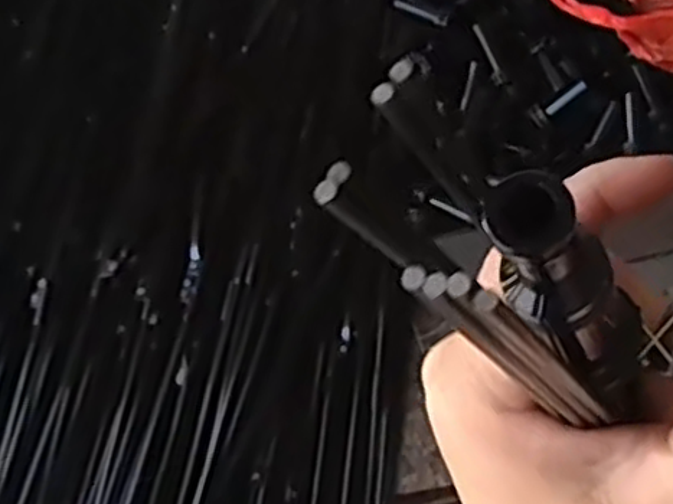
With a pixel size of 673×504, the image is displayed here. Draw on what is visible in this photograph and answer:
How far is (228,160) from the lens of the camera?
0.521 m

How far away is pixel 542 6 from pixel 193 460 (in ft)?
1.050

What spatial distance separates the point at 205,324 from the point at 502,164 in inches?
7.17

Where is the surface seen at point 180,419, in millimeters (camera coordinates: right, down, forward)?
(-65, 78, 472)

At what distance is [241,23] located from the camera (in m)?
0.562

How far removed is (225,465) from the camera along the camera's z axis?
0.461 metres

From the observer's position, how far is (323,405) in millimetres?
473

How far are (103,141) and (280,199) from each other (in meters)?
0.094

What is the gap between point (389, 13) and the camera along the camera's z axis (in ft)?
1.842

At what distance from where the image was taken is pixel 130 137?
529 mm

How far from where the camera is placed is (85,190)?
1.698 ft

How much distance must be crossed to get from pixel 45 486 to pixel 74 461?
0.014 metres

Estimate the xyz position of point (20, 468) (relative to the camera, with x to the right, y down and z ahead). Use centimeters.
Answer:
(-12.8, 9.4, 46.6)

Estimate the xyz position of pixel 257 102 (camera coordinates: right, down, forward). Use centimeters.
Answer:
(-3.8, -8.4, 53.5)

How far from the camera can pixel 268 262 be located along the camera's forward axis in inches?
19.66

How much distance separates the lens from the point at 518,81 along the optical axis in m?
0.533
